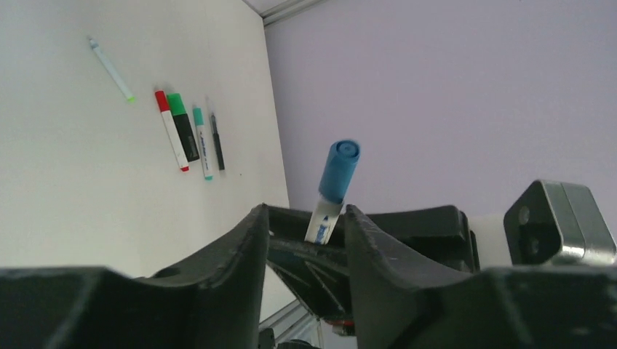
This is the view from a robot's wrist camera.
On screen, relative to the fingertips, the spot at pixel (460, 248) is lower.
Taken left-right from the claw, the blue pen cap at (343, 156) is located 1.5 centimetres to the right.
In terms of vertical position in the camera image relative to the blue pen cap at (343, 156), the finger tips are further down.
